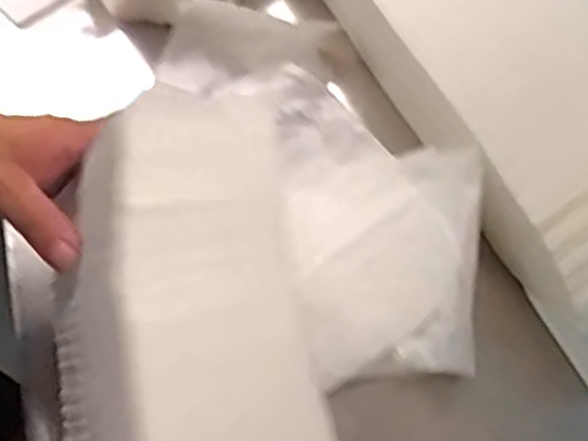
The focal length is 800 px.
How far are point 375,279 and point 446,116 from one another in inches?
5.14

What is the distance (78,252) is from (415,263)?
0.793ft

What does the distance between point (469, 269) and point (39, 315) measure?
315 millimetres

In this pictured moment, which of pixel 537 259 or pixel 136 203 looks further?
pixel 537 259

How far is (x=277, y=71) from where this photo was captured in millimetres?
651

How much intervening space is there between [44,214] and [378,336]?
249 mm

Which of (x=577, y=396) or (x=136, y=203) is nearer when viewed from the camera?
(x=136, y=203)

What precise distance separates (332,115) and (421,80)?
0.082 meters

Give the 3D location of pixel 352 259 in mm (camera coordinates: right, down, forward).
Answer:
(45, 30, 608)

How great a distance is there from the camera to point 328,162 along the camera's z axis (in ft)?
2.111

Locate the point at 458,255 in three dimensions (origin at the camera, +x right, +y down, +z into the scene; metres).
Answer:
(0.116, 0.025, 0.549)

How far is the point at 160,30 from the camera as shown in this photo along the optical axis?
28.45 inches

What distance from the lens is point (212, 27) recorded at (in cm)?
66.0

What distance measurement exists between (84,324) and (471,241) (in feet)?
0.859

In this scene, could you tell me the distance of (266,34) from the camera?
0.649 metres

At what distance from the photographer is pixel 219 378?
13.91 inches

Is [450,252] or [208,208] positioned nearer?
[208,208]

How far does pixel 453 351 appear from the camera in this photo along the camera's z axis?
54.3 cm

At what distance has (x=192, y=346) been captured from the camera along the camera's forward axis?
35.6 centimetres

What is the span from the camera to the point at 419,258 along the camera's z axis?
0.572 metres

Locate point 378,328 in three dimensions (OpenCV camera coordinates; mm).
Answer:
(61, 78, 574)
